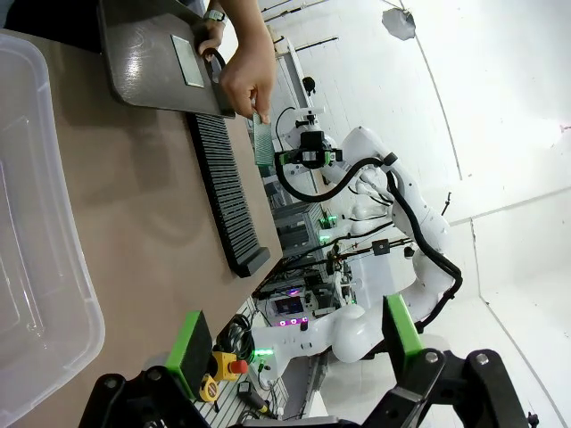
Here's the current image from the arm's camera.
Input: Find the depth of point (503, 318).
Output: about 3.31 meters
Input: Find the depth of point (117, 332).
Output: about 0.40 meters
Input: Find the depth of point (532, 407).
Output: about 1.85 meters
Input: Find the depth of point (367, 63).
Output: about 3.76 meters
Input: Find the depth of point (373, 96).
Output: about 3.86 meters
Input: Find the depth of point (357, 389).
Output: about 3.39 meters
